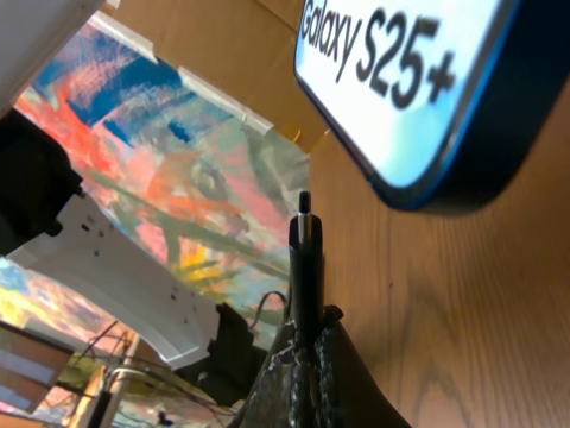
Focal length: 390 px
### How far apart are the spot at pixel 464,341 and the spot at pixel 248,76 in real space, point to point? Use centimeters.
Roughly 66.0 cm.

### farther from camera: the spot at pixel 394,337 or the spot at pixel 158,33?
The spot at pixel 158,33.

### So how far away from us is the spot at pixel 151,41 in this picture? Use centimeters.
Roughly 77.4 cm.

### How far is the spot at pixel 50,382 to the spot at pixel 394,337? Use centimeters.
Roughly 181.3 cm.

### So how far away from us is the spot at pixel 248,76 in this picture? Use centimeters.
Roughly 80.3 cm.

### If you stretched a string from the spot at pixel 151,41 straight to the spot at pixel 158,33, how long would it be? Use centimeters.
Roughly 2.4 cm.

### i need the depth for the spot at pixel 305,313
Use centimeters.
Roughly 8.4 cm.

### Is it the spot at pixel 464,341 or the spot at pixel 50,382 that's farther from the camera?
The spot at pixel 50,382.

